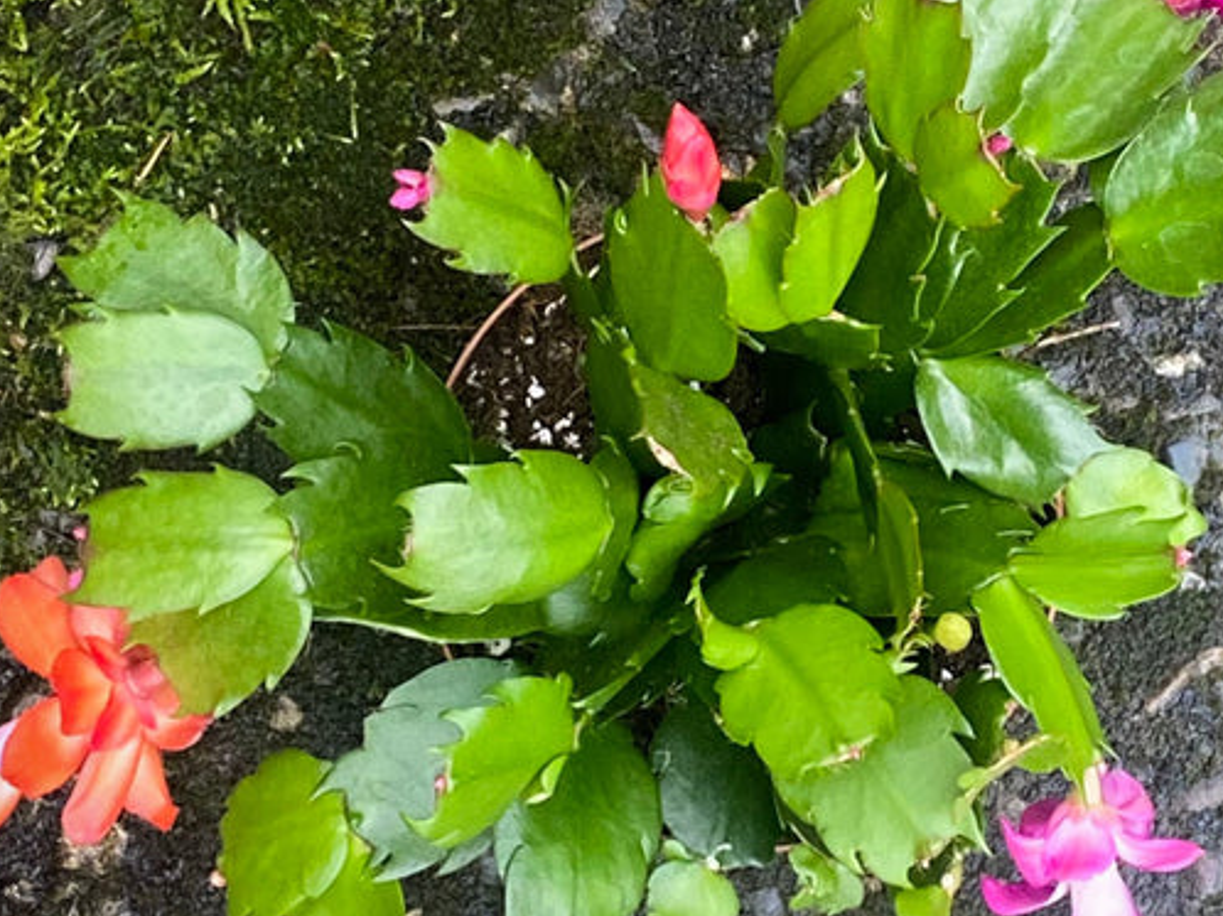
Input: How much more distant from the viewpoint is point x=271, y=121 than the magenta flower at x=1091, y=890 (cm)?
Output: 9.7
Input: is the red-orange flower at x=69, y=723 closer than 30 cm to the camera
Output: No.
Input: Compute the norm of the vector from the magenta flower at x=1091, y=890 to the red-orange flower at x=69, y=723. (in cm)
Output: 20.4
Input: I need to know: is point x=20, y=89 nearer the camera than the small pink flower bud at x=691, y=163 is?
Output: No.
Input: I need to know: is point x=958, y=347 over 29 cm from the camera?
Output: Yes.
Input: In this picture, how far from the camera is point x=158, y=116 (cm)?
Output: 59.7
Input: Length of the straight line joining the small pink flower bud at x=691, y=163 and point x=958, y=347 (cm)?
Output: 8.3
